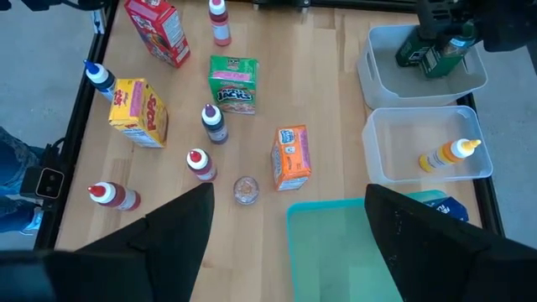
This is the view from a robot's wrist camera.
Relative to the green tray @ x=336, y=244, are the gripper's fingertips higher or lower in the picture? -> Higher.
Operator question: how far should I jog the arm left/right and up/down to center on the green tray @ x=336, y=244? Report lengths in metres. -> Right by 0.103m; down by 0.251m.
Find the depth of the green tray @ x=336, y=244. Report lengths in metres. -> 0.451m.
